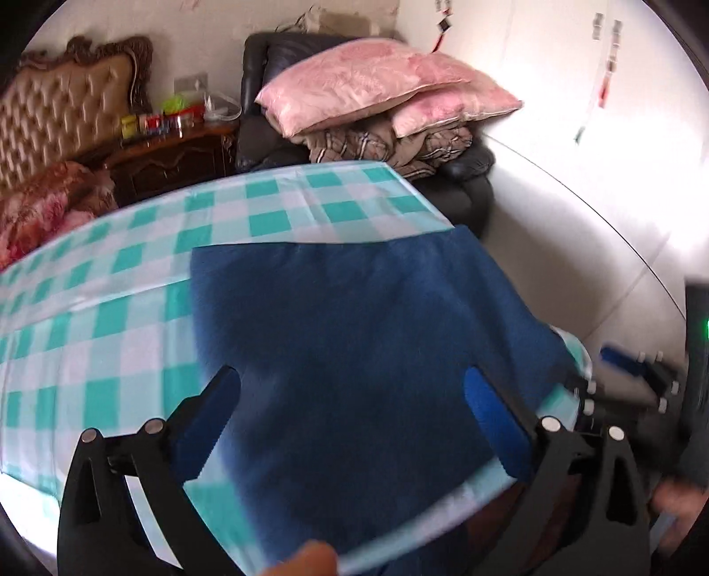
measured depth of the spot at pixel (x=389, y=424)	6.7 inches.
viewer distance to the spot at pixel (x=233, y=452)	5.6 inches.
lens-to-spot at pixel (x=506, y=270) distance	38.9 inches.
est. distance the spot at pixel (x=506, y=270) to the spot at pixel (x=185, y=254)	42.7 inches.
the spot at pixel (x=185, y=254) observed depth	12.1 inches.
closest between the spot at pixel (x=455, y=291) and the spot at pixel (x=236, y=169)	The spot at pixel (x=455, y=291).
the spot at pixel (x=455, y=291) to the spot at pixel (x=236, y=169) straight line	25.1 inches.
